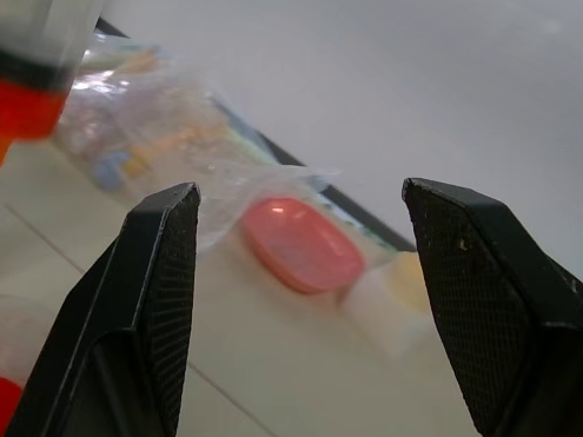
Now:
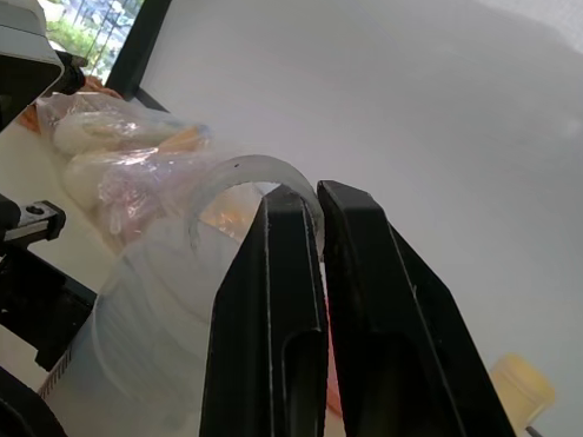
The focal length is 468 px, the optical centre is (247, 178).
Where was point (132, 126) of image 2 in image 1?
[87, 53]
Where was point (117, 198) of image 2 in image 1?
[75, 120]
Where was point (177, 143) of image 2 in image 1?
[133, 64]
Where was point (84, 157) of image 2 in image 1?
hidden
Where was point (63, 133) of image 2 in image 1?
hidden
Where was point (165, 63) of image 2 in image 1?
out of view
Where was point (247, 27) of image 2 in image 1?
out of view
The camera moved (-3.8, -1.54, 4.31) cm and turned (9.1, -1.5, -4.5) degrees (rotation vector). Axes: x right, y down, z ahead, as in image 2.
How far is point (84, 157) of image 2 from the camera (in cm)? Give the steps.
In image 1: hidden, so can't triangulate
Depth by eye ~ 47.4 cm
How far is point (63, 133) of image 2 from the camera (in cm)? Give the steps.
In image 1: hidden, so can't triangulate
Depth by eye ~ 49.4 cm
